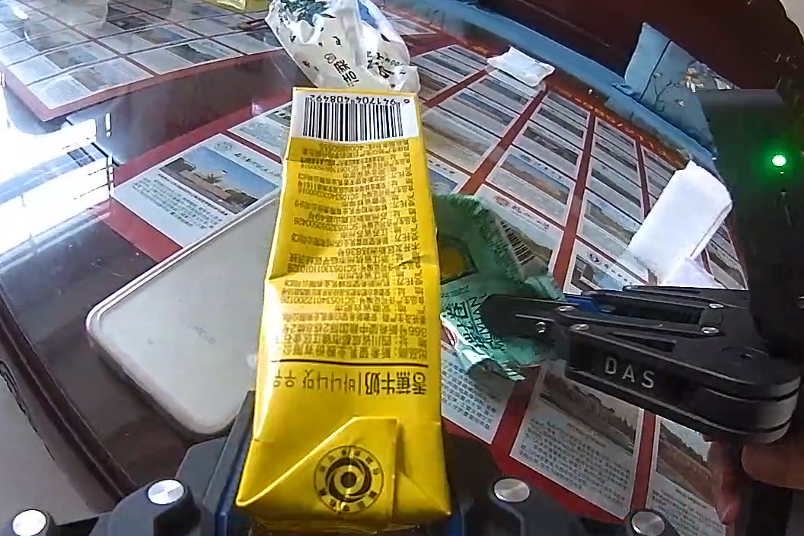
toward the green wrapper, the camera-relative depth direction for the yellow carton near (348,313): farther
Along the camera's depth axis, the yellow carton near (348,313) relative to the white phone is closer.
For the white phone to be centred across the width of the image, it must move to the right.
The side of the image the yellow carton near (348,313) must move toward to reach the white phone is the left.
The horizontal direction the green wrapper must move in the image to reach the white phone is left.
